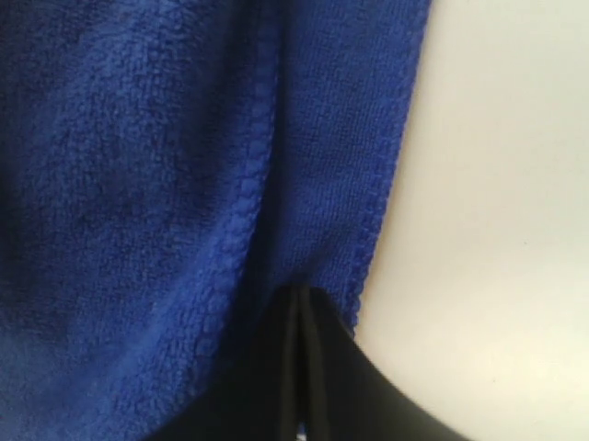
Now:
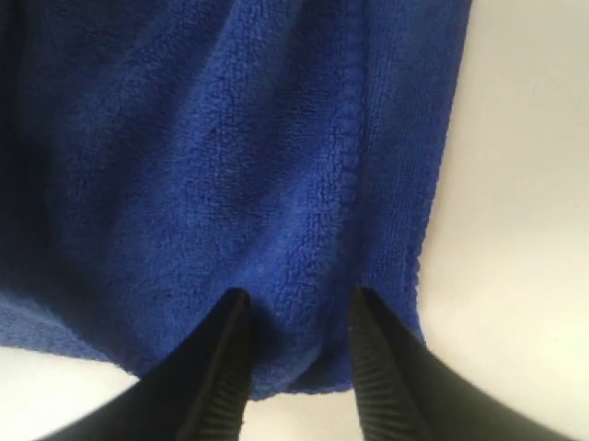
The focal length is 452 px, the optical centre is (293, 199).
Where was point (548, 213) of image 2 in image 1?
[494, 250]
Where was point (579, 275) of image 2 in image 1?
[519, 315]
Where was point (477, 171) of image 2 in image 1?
[426, 201]
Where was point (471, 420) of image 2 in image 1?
on the gripper
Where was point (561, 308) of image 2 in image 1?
[499, 348]
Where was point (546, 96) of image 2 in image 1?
[501, 128]
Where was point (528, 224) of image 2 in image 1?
[473, 260]
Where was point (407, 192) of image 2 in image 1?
[354, 219]
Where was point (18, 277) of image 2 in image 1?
out of view
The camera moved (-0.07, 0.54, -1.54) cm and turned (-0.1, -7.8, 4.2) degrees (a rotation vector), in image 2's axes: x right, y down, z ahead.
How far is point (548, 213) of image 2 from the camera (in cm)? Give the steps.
In image 1: (494, 250)
Lens distortion: small
Without the rotation = (494, 250) rotated by (0.1, 7.8, -4.2) degrees = (576, 235)
Disparity in x = 576 - 548 = 28 px
Pixels from centre = 576 - 293 = 283 px
Depth = (focal length * move right - pixels from centre * move ahead) / disparity = (452 * (-0.07) - 283 * (-1.54)) / 28 = (-31.64 - (-435.82)) / 28 = 404.18 / 28 = 14.4 cm
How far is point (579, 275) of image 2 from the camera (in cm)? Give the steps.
In image 1: (519, 315)
Lens distortion: small
Without the rotation = (519, 315) rotated by (0.1, 7.8, -4.2) degrees = (611, 303)
Disparity in x = 611 - 579 = 32 px
Pixels from centre = 611 - 293 = 318 px
Depth = (focal length * move right - pixels from centre * move ahead) / disparity = (452 * (-0.07) - 318 * (-1.54)) / 32 = (-31.64 - (-489.72)) / 32 = 458.08 / 32 = 14.3 cm
